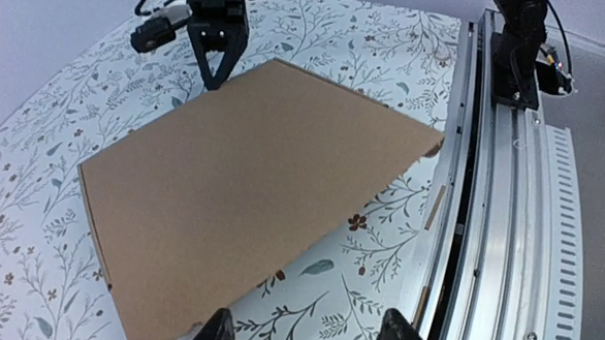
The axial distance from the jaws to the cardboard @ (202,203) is 15.7 centimeters.
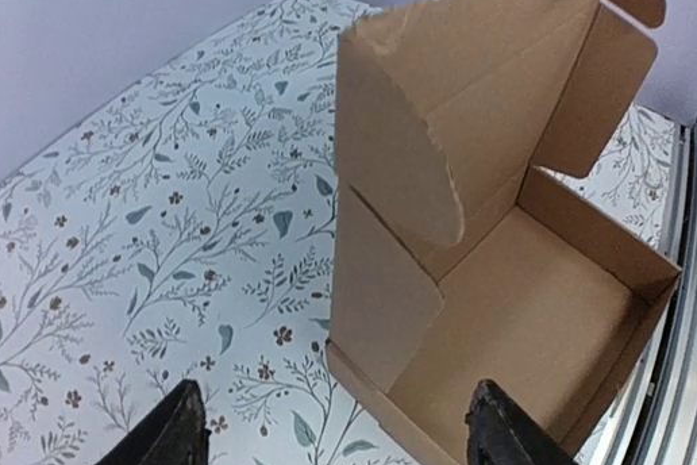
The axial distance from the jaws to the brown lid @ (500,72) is 15.2 centimeters.
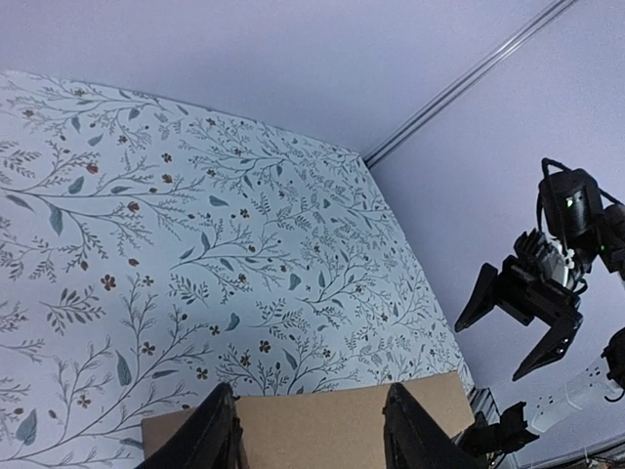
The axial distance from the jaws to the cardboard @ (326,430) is 3.9 centimeters.
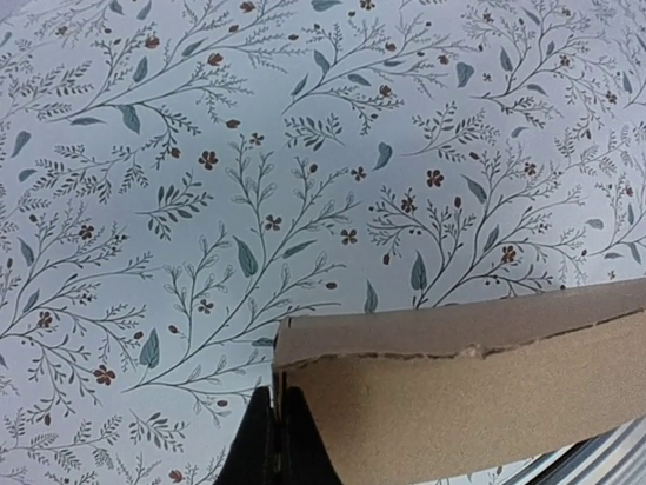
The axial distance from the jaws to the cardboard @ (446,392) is 1.8 centimeters.
